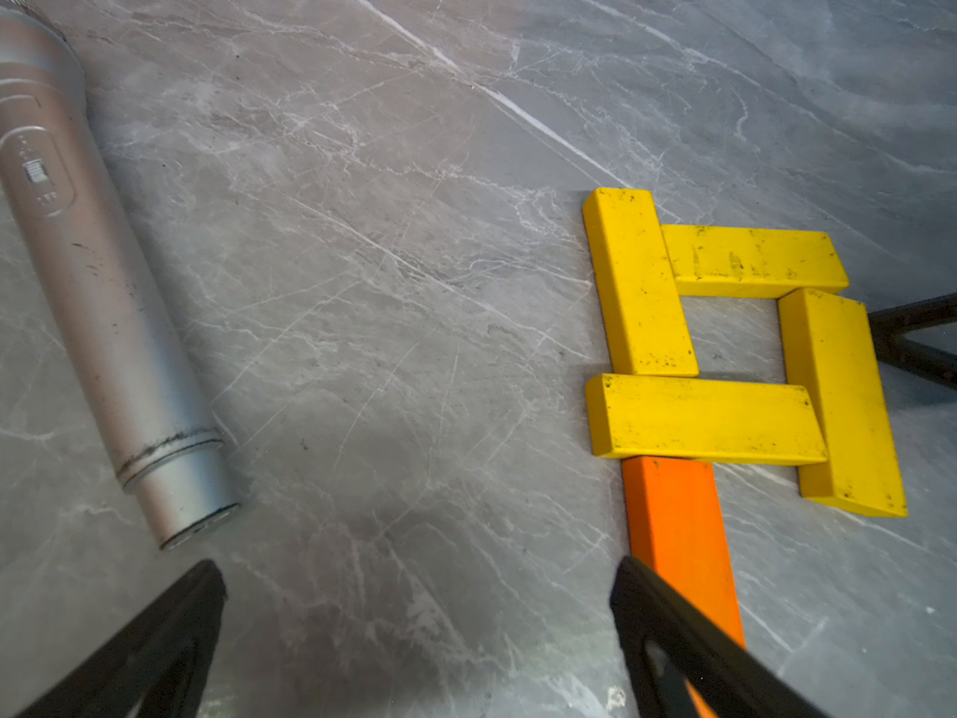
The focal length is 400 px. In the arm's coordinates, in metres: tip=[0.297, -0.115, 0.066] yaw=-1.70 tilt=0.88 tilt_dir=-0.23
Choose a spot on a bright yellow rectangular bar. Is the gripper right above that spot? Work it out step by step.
Bright yellow rectangular bar: pixel (829, 352)
Spot straight below the gripper: (403, 564)
Offset right in the picture ≈ 0.187 m
Offset up in the picture ≈ 0.078 m
Picture right, in the arm's axes = (cos(yaw), sin(yaw)) = (cos(-1.70), sin(-1.70)) = (-0.129, -0.992)
Picture up, in the arm's axes = (-sin(yaw), cos(yaw)) = (0.992, -0.129)
Move = offset right * picture right + offset up * picture up = 0.187 * (-0.129, -0.992) + 0.078 * (0.992, -0.129) = (0.053, -0.196) m
Target = tip + move = (0.297, -0.115) + (0.053, -0.196) = (0.350, -0.311) m
Length of the move = sqrt(0.053^2 + (-0.196)^2) = 0.203 m
Lined up (within 0.02 m)? 0.203 >= 0.02, so no
